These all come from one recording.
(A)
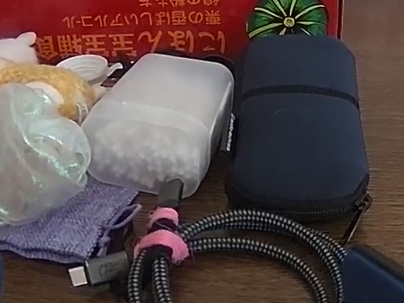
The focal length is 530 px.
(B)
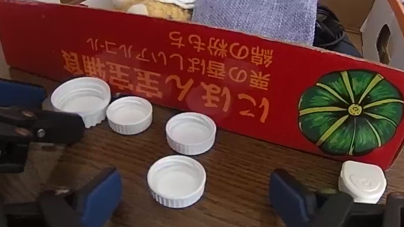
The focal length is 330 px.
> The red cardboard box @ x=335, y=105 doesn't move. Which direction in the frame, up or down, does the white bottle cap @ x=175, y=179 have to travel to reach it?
Up
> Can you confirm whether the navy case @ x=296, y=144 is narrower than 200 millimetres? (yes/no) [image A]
Yes
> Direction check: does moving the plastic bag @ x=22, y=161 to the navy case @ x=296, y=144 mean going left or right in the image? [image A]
Right
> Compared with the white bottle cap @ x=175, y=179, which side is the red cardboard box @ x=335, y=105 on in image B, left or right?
Right
